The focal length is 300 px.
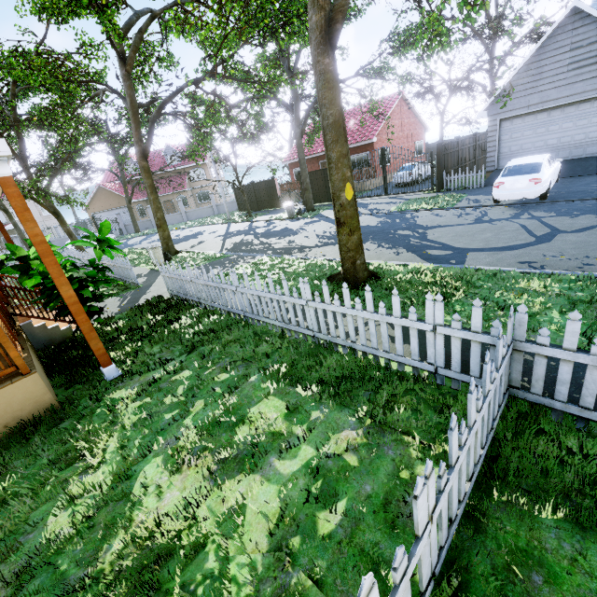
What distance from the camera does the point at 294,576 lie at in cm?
217

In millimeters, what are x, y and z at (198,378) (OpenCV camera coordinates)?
(-1533, 1219, 4562)

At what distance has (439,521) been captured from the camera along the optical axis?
6.35 feet

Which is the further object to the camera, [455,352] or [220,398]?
[220,398]

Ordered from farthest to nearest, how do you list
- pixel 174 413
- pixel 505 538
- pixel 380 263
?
pixel 380 263 → pixel 174 413 → pixel 505 538

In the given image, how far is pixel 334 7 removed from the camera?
201 inches

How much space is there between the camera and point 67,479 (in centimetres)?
338

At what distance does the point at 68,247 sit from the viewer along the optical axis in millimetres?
30406

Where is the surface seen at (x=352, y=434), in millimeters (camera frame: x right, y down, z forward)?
(571, 1446, 3180)

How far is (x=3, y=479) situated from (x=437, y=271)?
821 cm

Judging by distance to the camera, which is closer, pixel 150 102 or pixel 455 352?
pixel 455 352

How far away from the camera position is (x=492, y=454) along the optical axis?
2.74 metres

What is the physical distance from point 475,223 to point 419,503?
36.0 feet

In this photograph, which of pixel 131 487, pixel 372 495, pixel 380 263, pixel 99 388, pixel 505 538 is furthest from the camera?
pixel 380 263

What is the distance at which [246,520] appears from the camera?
8.48 ft

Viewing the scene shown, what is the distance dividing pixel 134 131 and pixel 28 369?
13022 millimetres

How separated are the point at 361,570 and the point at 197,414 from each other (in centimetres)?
260

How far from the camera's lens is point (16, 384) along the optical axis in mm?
4203

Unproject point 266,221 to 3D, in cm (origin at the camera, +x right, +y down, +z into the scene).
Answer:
(-235, -561, 2177)

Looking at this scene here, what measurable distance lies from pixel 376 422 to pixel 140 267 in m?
14.6

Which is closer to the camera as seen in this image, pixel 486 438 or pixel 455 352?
pixel 486 438

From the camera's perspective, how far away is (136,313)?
26.2ft

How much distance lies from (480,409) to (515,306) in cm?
364
